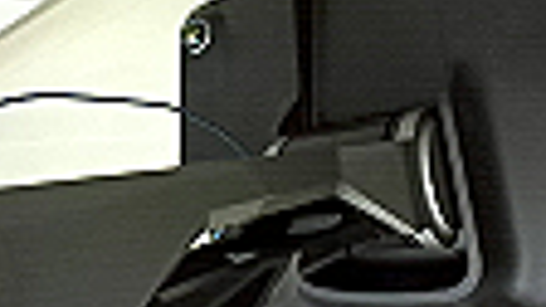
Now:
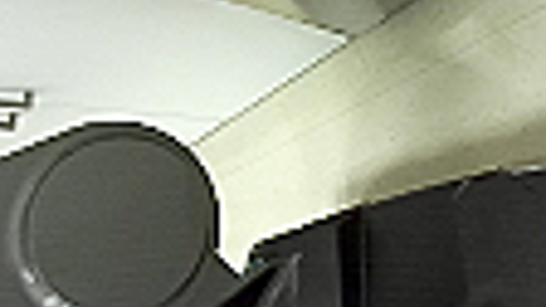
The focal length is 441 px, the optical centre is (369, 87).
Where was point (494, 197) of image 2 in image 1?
out of view
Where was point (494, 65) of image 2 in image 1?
out of view
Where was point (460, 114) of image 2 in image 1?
out of view
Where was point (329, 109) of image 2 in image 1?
out of view
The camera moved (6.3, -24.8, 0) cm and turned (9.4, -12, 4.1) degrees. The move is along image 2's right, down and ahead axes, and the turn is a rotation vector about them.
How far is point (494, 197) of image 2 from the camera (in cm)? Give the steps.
Match in image 1: out of view, so can't triangulate
Depth by eye ≈ 46.0 cm
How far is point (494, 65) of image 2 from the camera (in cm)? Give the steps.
Match in image 1: out of view, so can't triangulate
Depth by eye ≈ 77.5 cm
